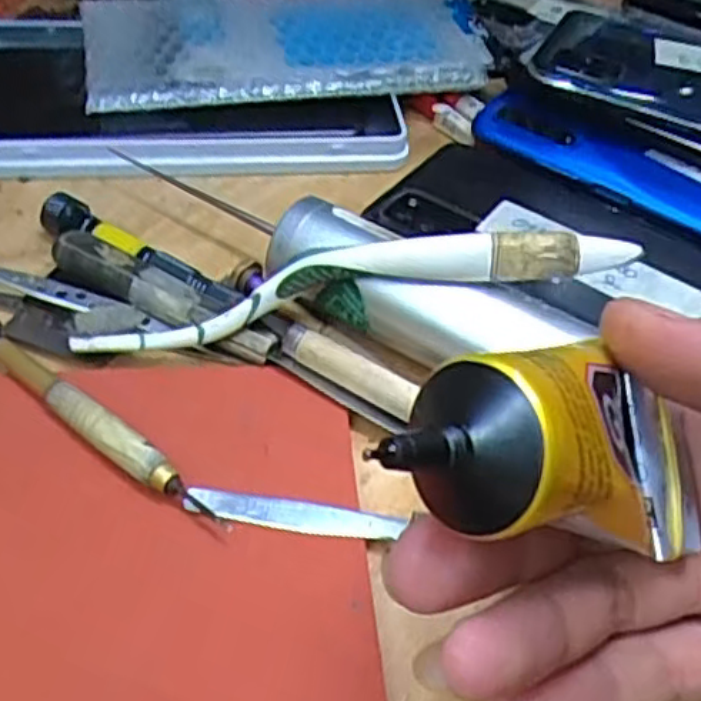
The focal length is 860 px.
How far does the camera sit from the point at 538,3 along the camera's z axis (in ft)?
1.443

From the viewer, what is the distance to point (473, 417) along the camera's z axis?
132 mm

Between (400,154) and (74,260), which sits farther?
(400,154)

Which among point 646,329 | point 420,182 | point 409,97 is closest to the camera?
point 646,329

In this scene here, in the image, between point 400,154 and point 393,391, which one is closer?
point 393,391

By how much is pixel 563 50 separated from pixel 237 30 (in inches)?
5.48

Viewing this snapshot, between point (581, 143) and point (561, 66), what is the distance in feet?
0.103

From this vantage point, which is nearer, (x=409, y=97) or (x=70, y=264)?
(x=70, y=264)

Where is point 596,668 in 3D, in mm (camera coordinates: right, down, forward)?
(49, 63, 169)

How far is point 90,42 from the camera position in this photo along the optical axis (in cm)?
37.2

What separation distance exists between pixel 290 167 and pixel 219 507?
0.163 meters

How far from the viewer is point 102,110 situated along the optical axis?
33.8 cm

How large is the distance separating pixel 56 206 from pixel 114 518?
0.132 m

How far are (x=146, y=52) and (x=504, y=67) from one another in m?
0.155

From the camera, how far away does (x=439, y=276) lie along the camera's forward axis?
257 mm

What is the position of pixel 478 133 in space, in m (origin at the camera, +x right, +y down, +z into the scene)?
(0.054, -0.092, 0.364)

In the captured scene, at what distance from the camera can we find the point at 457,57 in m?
0.378

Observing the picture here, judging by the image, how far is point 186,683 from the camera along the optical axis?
197mm

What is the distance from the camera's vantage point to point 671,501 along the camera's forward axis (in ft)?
0.558

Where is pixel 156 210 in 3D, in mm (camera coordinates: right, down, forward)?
(-75, -54, 329)

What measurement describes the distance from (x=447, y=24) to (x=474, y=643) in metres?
0.321

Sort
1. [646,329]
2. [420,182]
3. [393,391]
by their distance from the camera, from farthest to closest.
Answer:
[420,182] > [393,391] > [646,329]

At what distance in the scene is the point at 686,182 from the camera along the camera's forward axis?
33.7 cm
